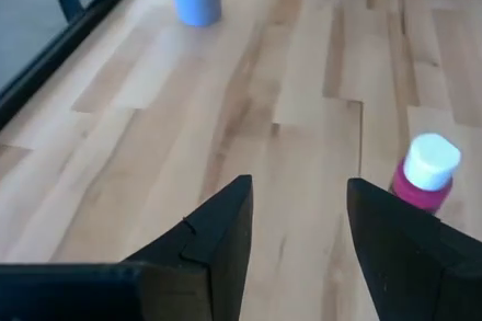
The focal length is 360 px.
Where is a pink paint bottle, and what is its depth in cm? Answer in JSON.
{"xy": [422, 181], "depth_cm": 20.2}
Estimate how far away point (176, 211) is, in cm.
29.1
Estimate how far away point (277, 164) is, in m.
0.319
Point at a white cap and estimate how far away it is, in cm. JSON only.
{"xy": [434, 157], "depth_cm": 19.6}
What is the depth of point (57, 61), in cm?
42.5
